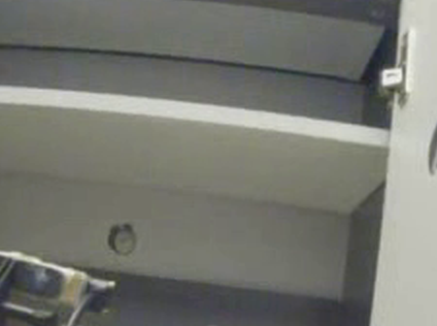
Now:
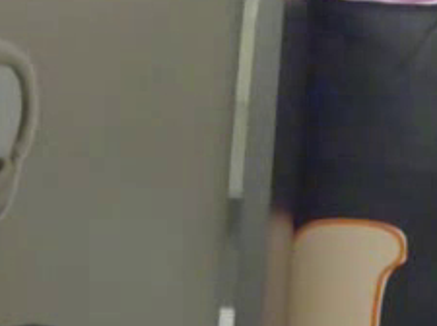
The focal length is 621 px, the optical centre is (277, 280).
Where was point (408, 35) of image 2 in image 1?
out of view
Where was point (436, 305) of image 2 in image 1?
out of view
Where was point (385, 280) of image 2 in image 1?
out of view
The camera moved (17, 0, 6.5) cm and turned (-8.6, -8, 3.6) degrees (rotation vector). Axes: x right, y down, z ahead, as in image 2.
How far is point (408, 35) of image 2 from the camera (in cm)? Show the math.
Match in image 1: out of view, so can't triangulate
Depth: about 66.2 cm
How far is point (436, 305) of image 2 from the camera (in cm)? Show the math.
Match in image 1: out of view, so can't triangulate
Depth: about 70.1 cm
